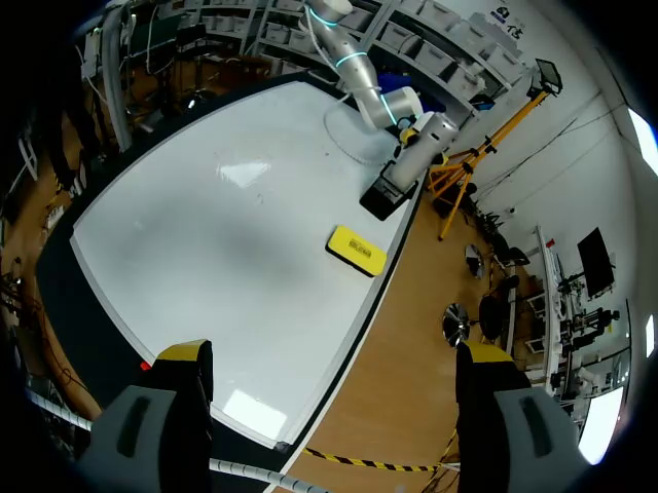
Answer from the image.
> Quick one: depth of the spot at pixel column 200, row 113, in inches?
It's 16.1 inches away.
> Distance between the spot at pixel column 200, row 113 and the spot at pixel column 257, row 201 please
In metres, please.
Close to 0.351 metres.
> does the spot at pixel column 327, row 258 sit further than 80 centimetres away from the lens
No
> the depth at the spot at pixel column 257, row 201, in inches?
I'd say 14.9 inches.
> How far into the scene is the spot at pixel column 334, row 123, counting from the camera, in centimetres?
Around 57.2 centimetres.
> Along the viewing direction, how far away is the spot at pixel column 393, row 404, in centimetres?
105.4 centimetres, roughly.
